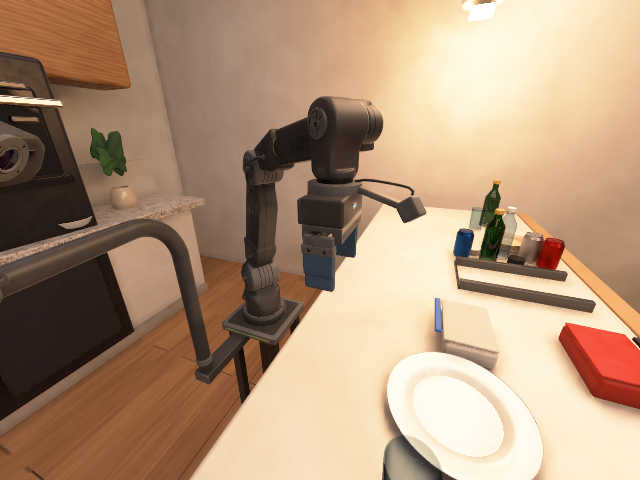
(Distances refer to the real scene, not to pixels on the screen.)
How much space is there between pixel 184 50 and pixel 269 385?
299.3 centimetres

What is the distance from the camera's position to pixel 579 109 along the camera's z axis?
1588 millimetres

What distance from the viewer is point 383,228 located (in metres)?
1.480

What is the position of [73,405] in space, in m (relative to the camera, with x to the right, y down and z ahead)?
(-1.405, 0.943, 1.498)

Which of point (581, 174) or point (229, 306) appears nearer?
point (581, 174)

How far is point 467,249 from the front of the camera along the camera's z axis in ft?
3.599

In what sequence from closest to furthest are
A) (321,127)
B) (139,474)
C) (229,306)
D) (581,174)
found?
(321,127) → (139,474) → (581,174) → (229,306)

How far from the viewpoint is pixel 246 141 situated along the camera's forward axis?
2513 mm

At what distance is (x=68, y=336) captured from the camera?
1.519m

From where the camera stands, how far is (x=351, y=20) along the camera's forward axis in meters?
1.858

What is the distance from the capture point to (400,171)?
2092 millimetres

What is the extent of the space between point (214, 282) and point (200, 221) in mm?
840

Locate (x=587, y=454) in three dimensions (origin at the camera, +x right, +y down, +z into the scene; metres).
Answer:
(0.450, 0.361, 0.442)

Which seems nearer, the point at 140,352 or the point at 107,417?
the point at 107,417

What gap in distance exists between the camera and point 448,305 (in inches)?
28.86

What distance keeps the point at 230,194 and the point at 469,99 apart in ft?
7.448

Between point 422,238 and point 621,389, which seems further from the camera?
point 422,238

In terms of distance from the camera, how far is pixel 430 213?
174.6 cm

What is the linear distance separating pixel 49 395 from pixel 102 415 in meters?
0.377

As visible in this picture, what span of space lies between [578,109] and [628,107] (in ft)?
0.740

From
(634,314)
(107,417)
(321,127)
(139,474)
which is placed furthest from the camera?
(107,417)

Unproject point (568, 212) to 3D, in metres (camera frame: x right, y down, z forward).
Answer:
(1.687, -0.187, 1.785)

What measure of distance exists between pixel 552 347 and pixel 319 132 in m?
0.793
